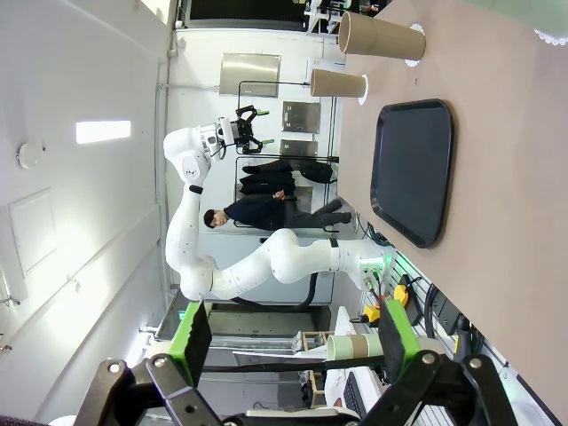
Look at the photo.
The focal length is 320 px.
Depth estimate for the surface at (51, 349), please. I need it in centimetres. approx. 171.8 centimetres
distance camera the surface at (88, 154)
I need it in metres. approx. 2.327 metres
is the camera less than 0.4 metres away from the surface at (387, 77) no
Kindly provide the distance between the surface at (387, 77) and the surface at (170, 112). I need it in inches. approx. 158.1 inches
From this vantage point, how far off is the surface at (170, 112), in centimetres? approx. 407.5 centimetres
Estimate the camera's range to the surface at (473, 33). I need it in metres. approx. 0.363 metres
